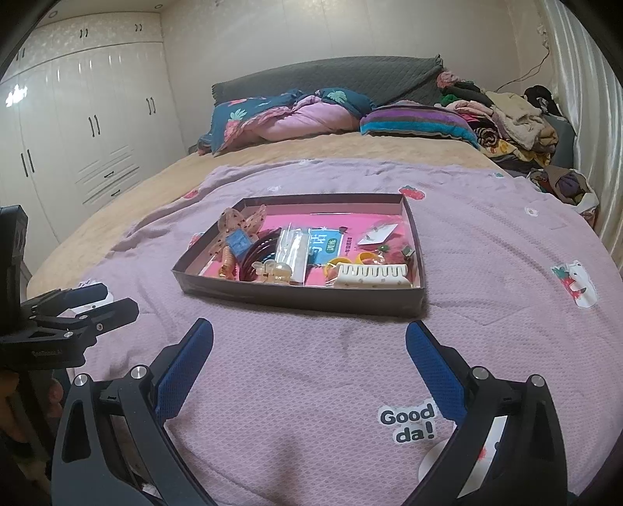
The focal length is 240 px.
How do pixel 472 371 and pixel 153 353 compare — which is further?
pixel 153 353

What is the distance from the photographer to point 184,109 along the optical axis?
217.8cm

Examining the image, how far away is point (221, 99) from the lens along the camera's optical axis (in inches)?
74.68

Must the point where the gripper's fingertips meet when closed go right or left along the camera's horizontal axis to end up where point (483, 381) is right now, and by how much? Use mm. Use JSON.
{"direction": "right", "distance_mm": 57}

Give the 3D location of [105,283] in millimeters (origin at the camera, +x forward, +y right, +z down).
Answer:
(337, -397, 53)

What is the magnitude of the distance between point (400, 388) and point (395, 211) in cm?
29.8

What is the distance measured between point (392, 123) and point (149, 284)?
1183mm

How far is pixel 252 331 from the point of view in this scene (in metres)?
0.234

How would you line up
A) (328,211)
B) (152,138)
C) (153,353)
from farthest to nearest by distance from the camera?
(152,138) > (328,211) > (153,353)

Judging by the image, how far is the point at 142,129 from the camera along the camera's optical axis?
1831 mm

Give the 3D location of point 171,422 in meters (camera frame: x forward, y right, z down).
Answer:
(0.152, -0.127, 0.153)

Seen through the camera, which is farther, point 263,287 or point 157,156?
point 157,156

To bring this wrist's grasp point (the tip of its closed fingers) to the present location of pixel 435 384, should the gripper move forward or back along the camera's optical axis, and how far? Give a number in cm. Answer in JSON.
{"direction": "back", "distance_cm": 5.2}

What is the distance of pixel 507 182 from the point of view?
1.470 feet

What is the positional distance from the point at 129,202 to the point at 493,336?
1249 mm

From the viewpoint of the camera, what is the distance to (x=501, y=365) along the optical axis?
0.484 feet

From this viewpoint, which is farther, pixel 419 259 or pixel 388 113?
pixel 388 113

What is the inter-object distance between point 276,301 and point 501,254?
30.9 centimetres

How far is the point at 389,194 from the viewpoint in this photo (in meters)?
0.378

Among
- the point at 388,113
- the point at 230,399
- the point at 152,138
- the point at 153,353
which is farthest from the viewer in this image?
the point at 152,138

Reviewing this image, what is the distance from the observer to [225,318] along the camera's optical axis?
0.254 metres

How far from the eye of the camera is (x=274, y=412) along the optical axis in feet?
0.539

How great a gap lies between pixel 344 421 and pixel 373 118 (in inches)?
49.38

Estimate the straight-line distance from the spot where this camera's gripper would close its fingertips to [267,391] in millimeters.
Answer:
103

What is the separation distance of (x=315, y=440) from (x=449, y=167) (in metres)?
0.708

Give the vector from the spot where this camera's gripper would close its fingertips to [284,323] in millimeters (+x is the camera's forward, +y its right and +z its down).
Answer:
(108, -26, 32)

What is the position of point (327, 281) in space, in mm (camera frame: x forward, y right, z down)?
(274, 20, 30)
